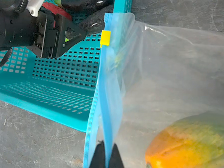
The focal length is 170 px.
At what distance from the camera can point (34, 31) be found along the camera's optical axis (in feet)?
0.799

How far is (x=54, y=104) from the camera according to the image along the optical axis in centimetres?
27.7

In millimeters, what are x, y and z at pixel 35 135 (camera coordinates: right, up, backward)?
(-186, -113, -425)

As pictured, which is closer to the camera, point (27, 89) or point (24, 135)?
point (27, 89)

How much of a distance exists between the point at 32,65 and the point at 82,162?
261 millimetres

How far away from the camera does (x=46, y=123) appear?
409 mm

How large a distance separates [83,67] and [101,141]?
0.907 ft

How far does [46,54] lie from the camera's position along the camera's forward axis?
25.8cm

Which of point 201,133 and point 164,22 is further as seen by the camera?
point 164,22

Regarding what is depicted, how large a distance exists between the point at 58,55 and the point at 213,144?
0.789 feet

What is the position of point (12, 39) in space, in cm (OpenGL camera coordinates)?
(-13.8, 5.8, -22.3)

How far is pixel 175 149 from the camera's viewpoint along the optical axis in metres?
0.225

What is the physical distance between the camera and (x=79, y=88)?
0.363 meters

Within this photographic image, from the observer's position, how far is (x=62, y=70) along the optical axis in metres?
0.393

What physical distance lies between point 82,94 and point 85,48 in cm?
9.5

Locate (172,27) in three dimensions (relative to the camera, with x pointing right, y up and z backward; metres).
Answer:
(0.100, 0.089, -0.277)

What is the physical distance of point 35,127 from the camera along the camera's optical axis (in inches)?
16.79

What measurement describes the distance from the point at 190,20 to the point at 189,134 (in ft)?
0.522

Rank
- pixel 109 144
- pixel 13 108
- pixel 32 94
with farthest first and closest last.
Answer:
pixel 13 108, pixel 32 94, pixel 109 144

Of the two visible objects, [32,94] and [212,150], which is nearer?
[212,150]

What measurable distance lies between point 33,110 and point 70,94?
8.5 cm

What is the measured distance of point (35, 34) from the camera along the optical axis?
0.812ft

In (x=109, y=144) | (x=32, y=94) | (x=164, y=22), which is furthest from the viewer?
(x=32, y=94)
